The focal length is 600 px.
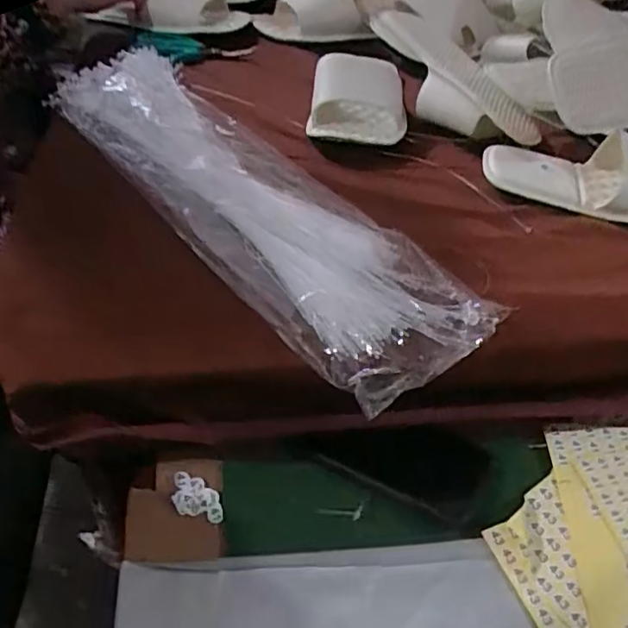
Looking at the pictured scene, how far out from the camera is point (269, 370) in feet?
1.317

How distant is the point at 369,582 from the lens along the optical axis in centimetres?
39.7

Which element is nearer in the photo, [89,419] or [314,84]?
[89,419]

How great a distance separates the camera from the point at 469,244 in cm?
49.1

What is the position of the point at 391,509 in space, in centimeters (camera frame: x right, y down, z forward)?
(5.5, 14.0, 42.7)

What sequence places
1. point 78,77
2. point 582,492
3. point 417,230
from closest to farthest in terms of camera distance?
point 582,492 < point 417,230 < point 78,77

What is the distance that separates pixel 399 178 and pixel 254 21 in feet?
1.320

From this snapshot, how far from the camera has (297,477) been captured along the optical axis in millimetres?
445

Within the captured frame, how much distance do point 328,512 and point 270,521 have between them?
42mm

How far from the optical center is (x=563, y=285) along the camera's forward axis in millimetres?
455

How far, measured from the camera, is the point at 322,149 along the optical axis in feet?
1.984

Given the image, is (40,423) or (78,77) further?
(78,77)

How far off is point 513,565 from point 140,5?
0.809 m

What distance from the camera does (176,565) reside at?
1.319 feet

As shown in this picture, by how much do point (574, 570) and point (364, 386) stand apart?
20.1cm

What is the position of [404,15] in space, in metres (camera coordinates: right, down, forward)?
(0.106, -0.351, 0.700)

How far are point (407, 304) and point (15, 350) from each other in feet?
0.914

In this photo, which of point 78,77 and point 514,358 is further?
point 78,77

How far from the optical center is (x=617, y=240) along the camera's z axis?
50.9 cm

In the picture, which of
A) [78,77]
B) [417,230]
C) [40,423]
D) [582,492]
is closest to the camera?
[40,423]

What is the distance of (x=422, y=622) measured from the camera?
38.0 cm

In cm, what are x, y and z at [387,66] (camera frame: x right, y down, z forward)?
(8.4, -28.0, 67.6)

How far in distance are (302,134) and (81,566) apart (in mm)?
869
